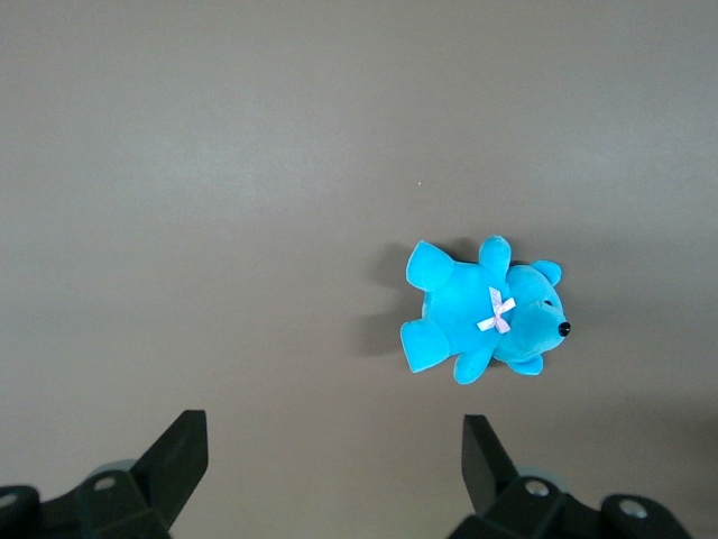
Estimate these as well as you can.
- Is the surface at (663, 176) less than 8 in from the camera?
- Nope
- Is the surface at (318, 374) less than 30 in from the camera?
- Yep
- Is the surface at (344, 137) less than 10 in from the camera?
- Nope
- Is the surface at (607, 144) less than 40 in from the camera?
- Yep
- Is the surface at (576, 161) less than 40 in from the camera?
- Yep
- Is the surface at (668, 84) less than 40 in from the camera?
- Yep
